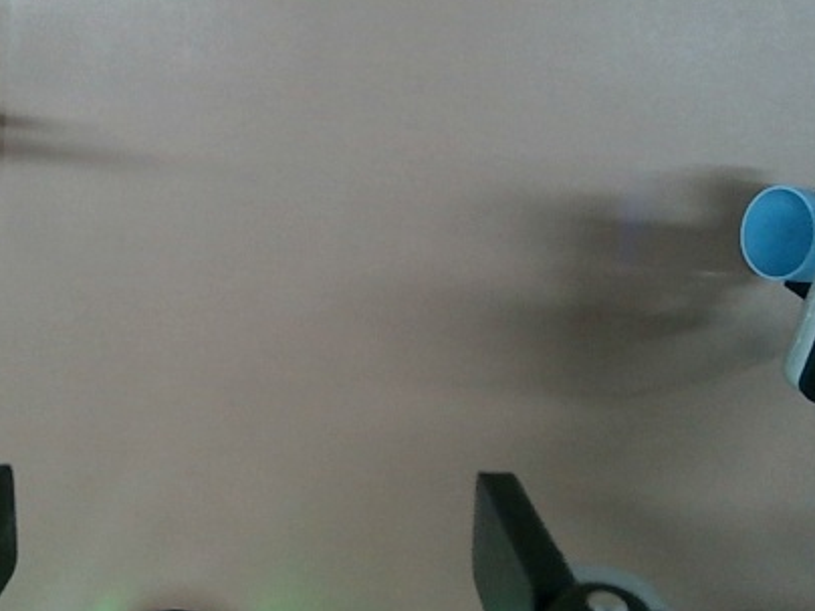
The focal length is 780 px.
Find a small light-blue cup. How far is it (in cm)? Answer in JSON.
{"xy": [787, 222], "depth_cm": 60.8}
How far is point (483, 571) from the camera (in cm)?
14.5
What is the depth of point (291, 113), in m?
0.65
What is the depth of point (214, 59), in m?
0.64
